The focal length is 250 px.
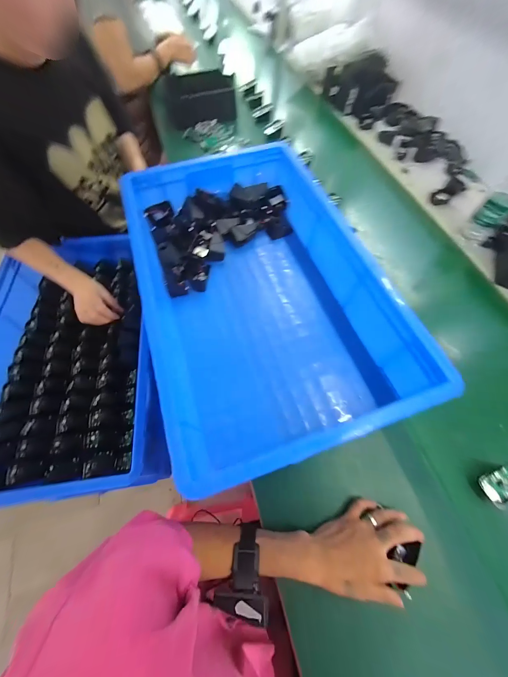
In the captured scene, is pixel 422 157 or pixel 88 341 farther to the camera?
pixel 422 157

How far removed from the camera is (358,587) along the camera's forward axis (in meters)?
0.31

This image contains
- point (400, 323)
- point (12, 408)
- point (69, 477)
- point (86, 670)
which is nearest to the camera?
point (86, 670)

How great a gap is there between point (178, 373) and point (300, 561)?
344 mm

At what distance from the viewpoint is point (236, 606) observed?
0.31m

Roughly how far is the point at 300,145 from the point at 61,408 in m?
1.47

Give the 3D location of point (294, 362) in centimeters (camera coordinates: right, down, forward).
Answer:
(8.1, 4.9, 49.4)

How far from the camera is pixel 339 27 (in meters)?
0.97

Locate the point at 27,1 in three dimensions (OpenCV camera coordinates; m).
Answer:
(-0.341, -0.506, 0.370)

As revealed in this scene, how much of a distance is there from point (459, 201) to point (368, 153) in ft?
1.22

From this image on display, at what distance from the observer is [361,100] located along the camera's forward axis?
100.6cm

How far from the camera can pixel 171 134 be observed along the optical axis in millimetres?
862

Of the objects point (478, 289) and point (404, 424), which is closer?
point (404, 424)

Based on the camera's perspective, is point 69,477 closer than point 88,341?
Yes

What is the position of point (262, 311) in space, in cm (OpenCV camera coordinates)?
(2.0, -6.2, 55.8)

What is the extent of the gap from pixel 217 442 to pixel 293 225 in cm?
55.6

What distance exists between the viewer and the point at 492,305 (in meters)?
0.62

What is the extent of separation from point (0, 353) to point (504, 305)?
122.1cm

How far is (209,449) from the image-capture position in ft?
1.32

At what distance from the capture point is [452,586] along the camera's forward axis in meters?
0.40

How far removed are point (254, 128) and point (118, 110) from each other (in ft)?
1.59

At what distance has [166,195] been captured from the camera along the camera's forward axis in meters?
0.59

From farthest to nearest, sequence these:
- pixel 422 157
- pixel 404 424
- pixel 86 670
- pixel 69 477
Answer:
pixel 422 157 → pixel 69 477 → pixel 404 424 → pixel 86 670
